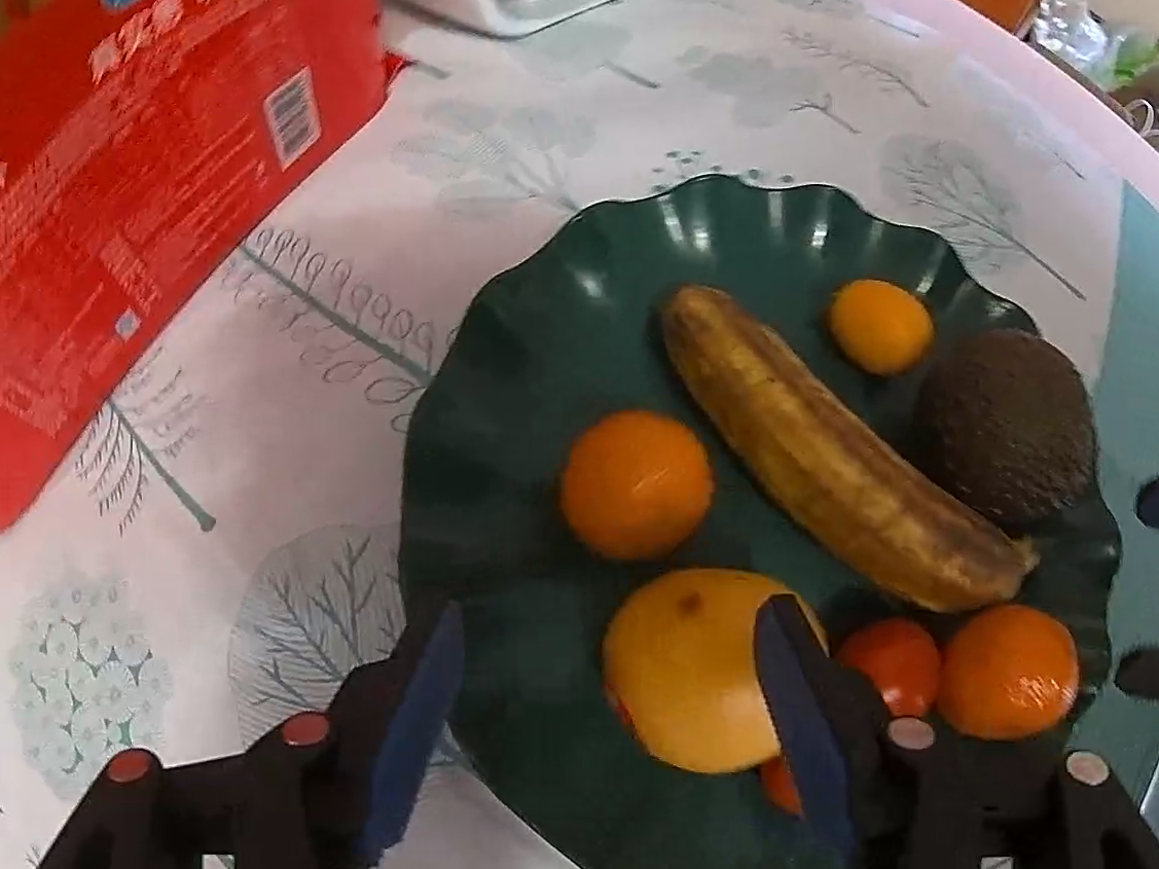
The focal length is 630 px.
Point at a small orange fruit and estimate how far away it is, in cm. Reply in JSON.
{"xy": [635, 492], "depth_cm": 15.1}
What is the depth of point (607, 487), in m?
0.152
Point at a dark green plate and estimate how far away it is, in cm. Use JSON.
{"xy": [560, 339], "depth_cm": 19.4}
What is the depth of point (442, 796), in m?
0.158
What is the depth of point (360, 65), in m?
0.217
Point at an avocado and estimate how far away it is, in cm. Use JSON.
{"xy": [1001, 423], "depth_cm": 15.4}
